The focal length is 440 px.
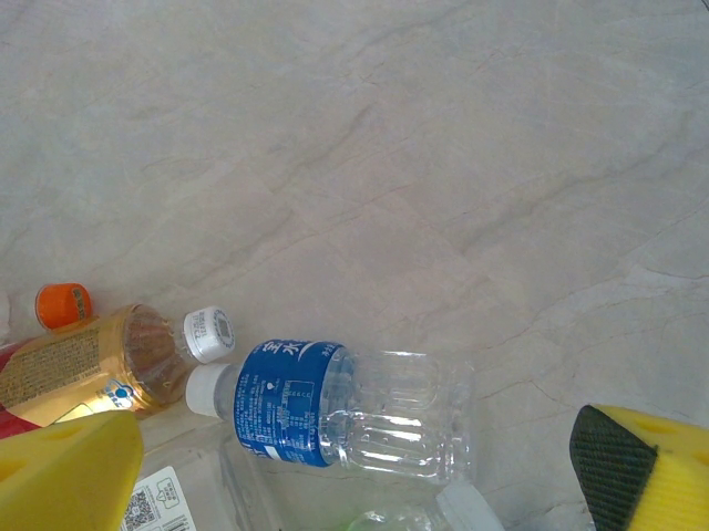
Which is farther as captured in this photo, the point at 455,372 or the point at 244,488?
the point at 455,372

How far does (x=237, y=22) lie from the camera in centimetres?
35.8

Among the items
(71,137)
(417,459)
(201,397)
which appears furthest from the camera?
(71,137)

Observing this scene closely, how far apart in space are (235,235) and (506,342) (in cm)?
19.3

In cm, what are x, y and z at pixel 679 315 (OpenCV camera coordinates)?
(19.0, 2.8, 24.8)

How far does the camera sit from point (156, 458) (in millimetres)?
225

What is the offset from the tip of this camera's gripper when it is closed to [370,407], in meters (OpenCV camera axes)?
(0.008, 0.031, 0.111)

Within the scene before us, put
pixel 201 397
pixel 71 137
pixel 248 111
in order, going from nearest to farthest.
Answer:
pixel 201 397 → pixel 248 111 → pixel 71 137

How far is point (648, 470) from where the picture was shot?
0.071m

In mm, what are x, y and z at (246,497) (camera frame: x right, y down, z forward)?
(-54, 122, 228)

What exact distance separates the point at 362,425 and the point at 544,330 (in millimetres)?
128

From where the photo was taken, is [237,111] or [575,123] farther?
[237,111]

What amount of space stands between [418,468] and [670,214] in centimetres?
21.7

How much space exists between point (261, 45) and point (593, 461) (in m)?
0.360

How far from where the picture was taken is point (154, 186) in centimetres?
32.9

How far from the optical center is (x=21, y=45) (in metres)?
0.392

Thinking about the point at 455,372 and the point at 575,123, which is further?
the point at 575,123

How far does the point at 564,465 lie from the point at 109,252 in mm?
330

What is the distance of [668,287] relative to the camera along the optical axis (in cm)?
25.3

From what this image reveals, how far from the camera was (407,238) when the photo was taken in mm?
286

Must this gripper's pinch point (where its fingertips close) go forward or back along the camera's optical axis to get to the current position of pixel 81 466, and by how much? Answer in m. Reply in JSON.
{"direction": "back", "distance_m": 0.019}

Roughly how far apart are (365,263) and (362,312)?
0.032 metres

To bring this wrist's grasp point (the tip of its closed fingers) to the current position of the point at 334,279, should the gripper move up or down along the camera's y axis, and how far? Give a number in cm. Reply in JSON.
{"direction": "up", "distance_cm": 2.7}

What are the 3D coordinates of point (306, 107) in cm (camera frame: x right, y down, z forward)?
(-3.2, -11.9, 32.5)

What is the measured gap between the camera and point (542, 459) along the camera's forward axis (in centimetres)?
24.0

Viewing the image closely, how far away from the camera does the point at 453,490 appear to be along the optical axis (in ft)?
0.701

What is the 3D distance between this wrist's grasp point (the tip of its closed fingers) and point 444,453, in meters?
0.116
